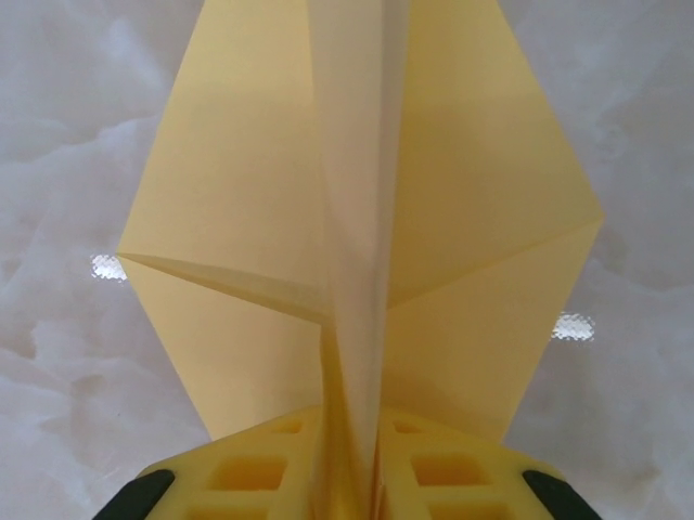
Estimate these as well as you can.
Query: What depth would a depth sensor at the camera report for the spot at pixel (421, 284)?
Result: around 9.7 cm
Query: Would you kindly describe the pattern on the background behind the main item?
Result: It has a soft, cloudy, marble-like pattern with faint veins.
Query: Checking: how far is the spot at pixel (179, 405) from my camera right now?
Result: around 10.4 cm
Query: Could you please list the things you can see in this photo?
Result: I can see a folded yellow sheet, the gripper's yellow fingers with dark tips, and a pale surface with two small shiny patches.
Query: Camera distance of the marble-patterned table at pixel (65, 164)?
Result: around 10.4 cm
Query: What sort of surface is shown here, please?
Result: It is a smooth, pale greyish surface that looks like marble.
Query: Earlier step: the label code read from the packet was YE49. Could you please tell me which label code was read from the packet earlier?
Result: It was YE49.
